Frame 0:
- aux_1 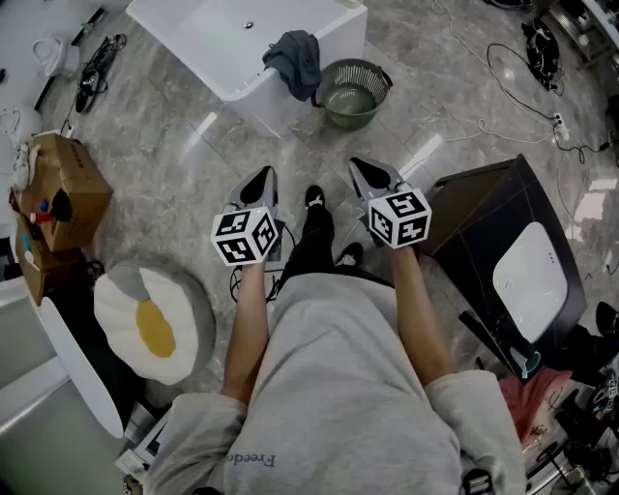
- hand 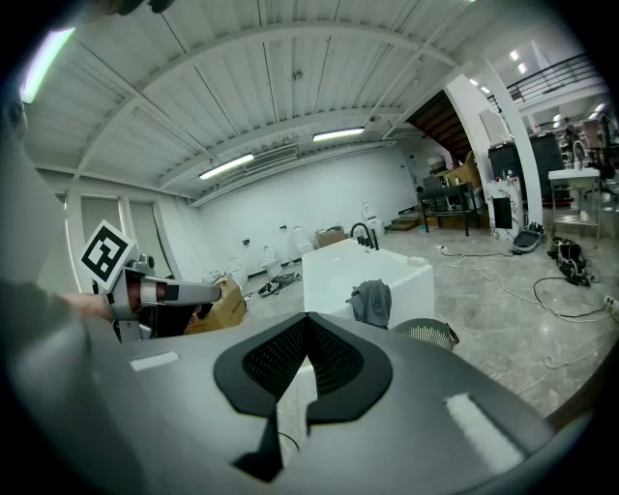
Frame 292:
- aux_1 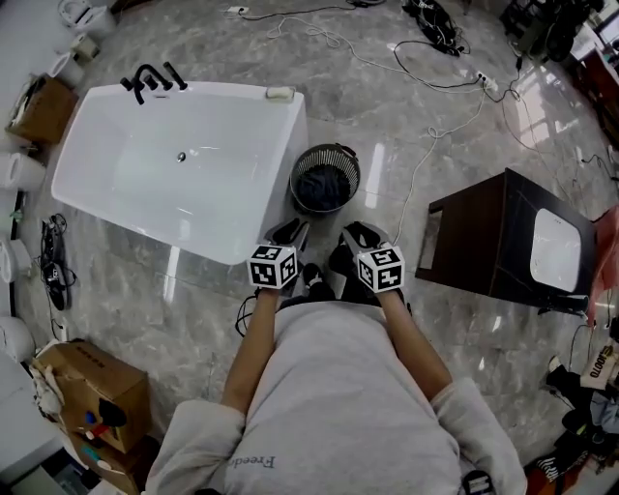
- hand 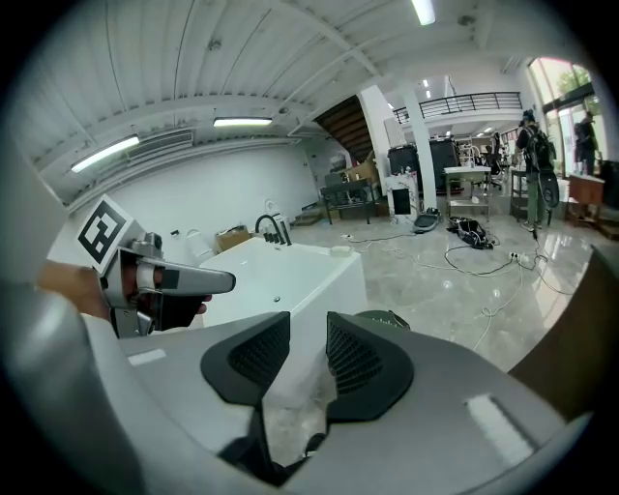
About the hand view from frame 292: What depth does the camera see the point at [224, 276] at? 0.14 m
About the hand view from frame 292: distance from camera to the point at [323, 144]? 4.78 m
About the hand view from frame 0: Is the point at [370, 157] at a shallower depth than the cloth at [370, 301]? no
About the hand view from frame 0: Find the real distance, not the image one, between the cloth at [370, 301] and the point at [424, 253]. 1.93 m
